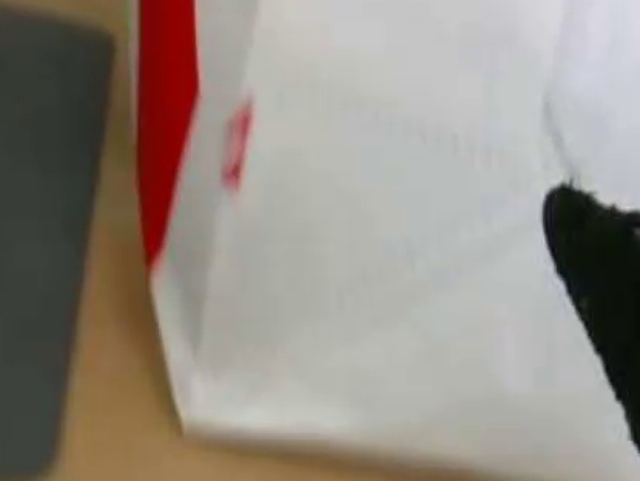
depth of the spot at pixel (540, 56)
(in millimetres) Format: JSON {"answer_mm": 235}
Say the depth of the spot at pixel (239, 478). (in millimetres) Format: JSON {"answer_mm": 259}
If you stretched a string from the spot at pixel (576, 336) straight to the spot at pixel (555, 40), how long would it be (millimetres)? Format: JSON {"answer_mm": 76}
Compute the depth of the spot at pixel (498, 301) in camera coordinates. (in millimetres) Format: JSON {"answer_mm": 257}
